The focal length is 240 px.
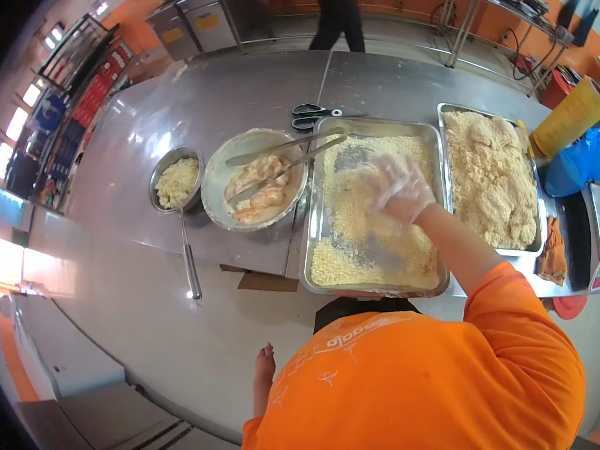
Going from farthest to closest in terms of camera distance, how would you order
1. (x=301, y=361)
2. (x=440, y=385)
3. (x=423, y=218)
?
(x=423, y=218) → (x=301, y=361) → (x=440, y=385)

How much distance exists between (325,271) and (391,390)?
0.968 ft

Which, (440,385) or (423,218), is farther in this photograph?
(423,218)

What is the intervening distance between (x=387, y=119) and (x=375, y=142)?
65mm

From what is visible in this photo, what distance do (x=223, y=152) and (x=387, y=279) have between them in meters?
0.45

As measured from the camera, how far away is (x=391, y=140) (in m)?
0.51

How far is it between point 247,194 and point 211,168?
110 mm

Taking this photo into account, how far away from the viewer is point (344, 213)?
0.48m

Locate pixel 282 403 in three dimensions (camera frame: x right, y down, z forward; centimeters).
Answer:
(-2.6, 19.1, 20.6)

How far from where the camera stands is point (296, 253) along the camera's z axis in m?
0.50

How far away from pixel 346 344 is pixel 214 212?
36.7 centimetres

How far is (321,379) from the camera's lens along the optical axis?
0.686 feet

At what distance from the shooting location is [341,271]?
1.488 feet

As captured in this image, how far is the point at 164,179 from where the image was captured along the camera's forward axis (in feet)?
1.78

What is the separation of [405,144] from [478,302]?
1.289ft

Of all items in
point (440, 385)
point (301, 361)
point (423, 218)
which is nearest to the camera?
point (440, 385)

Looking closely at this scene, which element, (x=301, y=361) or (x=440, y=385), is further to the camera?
(x=301, y=361)

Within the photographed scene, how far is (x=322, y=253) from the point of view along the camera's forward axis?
46.7cm

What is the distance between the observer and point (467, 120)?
0.43 meters

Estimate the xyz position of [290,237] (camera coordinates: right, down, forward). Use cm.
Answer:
(-1.9, 2.7, 49.8)

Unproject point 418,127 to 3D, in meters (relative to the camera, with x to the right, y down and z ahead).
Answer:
(0.273, -0.233, 0.479)

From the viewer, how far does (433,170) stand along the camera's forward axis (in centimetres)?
46.0
